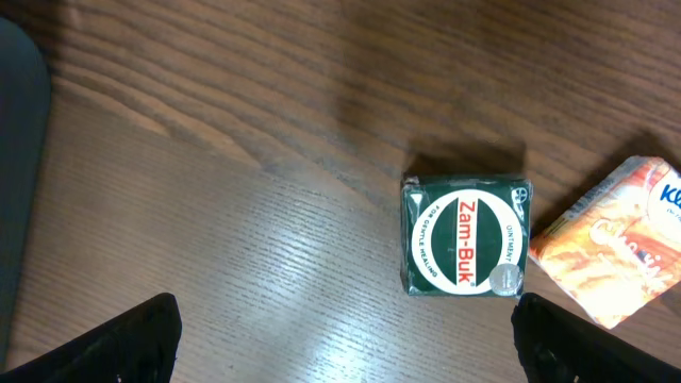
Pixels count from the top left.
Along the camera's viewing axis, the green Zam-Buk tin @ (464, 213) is 6.8 in out.
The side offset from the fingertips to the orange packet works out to 5.1 in right.
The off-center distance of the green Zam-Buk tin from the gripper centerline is 2.4 in right.
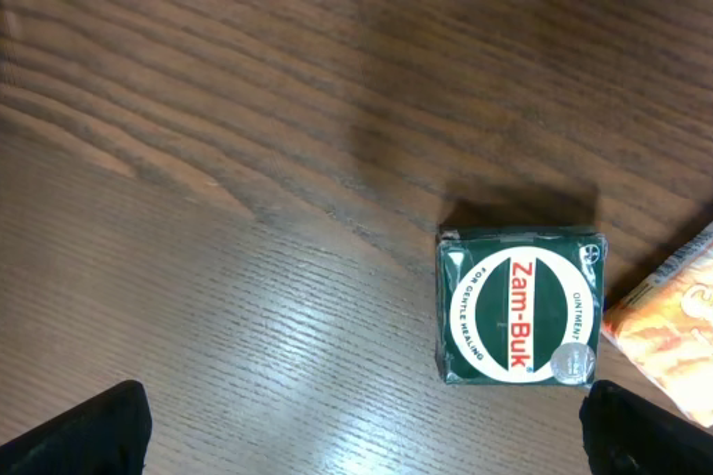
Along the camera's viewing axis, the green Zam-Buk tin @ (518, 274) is 6.8 in out.
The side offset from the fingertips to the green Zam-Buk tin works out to 2.4 in right.
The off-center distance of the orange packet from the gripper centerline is 5.1 in right.
